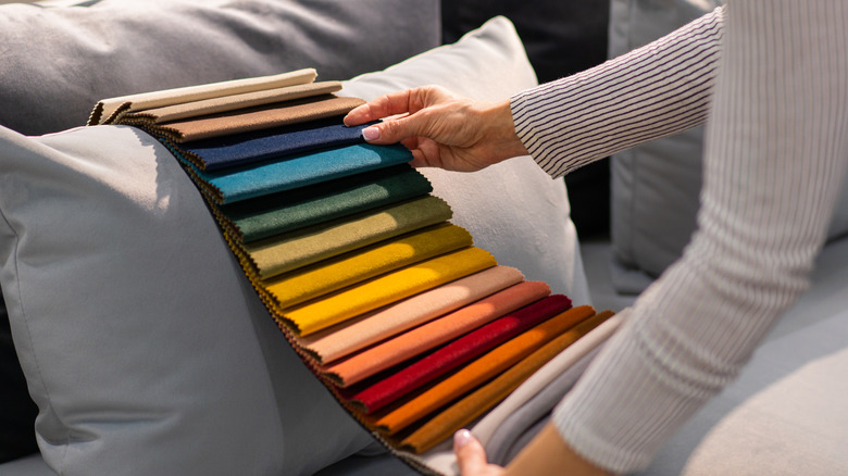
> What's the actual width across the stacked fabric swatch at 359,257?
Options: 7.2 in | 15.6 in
7.2 in
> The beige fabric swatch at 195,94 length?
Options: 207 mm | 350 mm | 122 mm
207 mm
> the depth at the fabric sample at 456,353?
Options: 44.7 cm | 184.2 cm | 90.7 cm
90.7 cm
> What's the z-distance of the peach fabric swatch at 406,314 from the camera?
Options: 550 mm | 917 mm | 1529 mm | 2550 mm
917 mm
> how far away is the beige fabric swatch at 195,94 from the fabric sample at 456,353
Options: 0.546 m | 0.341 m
0.341 m
